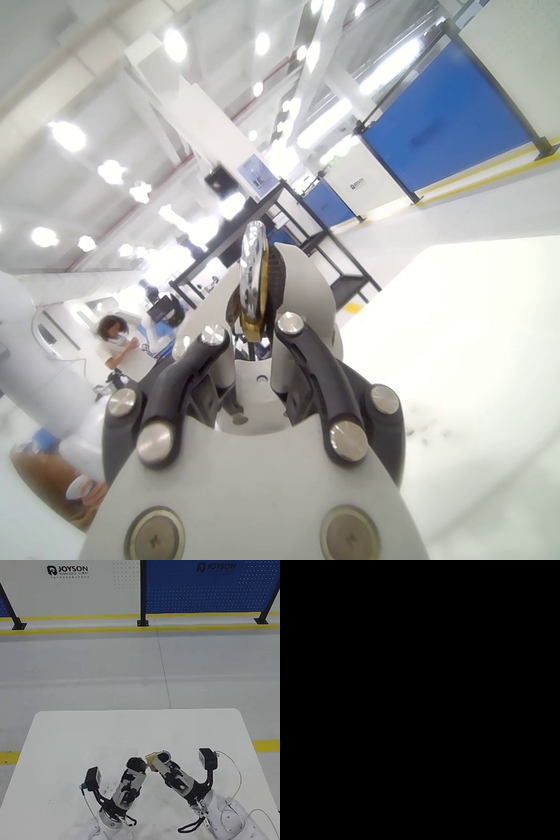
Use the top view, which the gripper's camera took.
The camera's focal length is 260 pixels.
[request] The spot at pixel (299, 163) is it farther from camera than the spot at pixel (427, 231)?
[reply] yes
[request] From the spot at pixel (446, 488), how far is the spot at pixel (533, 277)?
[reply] 32 cm
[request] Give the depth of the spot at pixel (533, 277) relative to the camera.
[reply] 38 cm
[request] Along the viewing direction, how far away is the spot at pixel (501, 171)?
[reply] 194 cm
